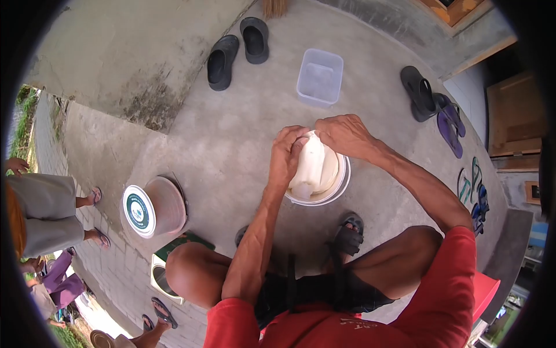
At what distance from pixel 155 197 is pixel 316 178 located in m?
0.518

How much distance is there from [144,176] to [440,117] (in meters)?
1.413

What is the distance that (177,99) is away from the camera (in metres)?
0.544

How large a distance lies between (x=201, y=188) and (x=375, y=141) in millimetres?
589

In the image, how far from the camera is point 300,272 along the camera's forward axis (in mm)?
660

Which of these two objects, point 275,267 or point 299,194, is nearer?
point 299,194

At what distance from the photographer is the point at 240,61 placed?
0.574 meters

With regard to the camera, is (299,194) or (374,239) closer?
(299,194)

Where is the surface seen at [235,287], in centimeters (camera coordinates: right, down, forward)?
(-7.9, 19.2, 26.2)

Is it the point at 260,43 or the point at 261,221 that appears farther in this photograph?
the point at 260,43

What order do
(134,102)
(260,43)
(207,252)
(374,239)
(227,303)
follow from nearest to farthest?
(227,303) → (207,252) → (134,102) → (260,43) → (374,239)

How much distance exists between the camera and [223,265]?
12.69 inches

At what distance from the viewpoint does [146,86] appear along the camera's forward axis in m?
0.360

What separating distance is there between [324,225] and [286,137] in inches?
15.19

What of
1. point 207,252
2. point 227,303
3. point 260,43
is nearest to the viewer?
point 227,303

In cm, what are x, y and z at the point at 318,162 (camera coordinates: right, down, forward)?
(8.6, -3.4, 40.6)

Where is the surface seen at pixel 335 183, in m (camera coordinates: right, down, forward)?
(0.148, 0.017, 0.472)

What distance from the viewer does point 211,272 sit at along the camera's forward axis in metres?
0.269

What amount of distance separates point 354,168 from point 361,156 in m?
0.342

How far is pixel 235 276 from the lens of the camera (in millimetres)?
273

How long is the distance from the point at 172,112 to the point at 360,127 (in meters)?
0.638

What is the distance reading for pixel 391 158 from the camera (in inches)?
10.54

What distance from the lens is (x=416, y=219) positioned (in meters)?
0.607
